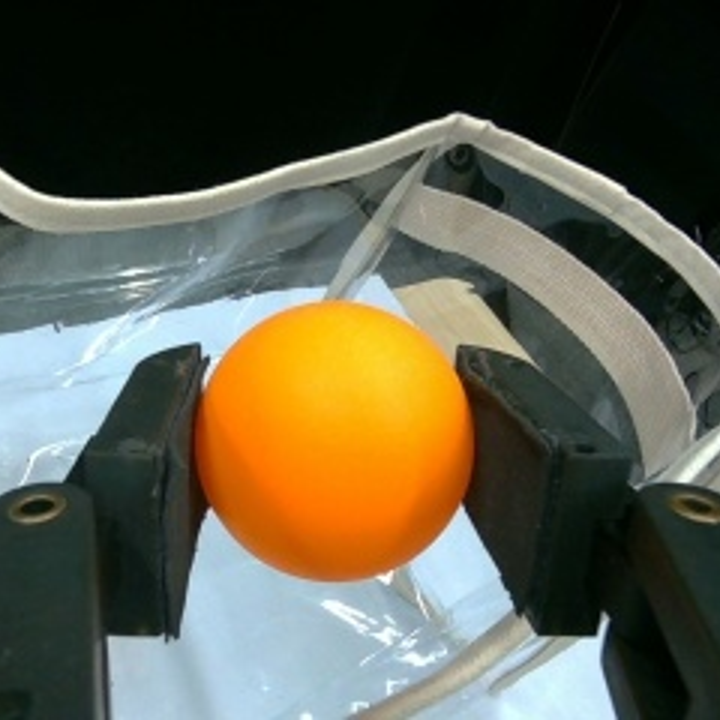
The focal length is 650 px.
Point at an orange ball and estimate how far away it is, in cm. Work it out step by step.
Position in the image: (334, 433)
Opposite edges: (237, 342), (434, 539)
Apparent span = √((434 - 237)² + (539 - 342)²) = 279 px
Physical span ≈ 3.8 cm
Distance from the camera = focal length × physical span / apparent span = 650 × 3.8 / 279 = 8.9 cm
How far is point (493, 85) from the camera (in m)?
1.219
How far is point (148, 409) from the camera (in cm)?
8.2
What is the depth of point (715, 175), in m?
1.260
